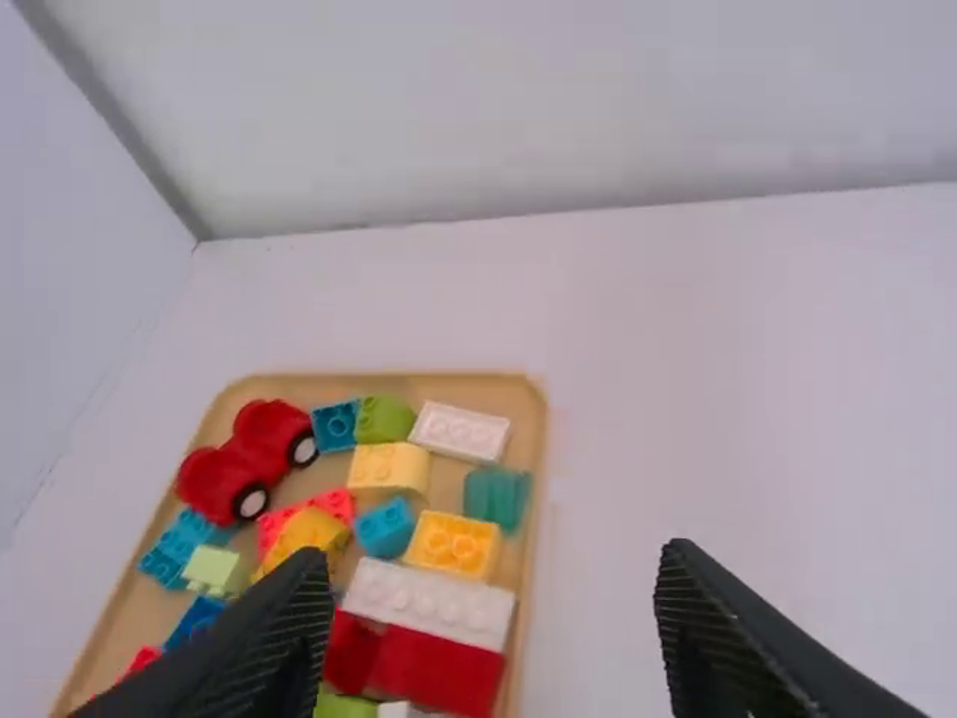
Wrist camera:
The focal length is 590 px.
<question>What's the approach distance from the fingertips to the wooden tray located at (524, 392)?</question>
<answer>Counting only the direction the gripper points, the wooden tray located at (524, 392) is ahead of the jaw tips by 29.2 centimetres.</answer>
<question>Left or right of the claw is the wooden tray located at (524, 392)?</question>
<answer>To grasp the wooden tray located at (524, 392), the jaws have to slide right.</answer>
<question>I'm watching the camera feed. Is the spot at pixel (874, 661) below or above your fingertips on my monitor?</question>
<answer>The spot at pixel (874, 661) appears below the fingertips in the shot.</answer>
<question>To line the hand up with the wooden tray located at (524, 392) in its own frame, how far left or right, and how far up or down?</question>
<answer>The in-plane displacement from the gripper axis to the wooden tray located at (524, 392) amounts to 2.3 centimetres to the right and 12.7 centimetres down.</answer>
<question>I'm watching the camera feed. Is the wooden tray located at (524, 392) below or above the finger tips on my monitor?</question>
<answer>In the photo, the wooden tray located at (524, 392) is above the finger tips.</answer>
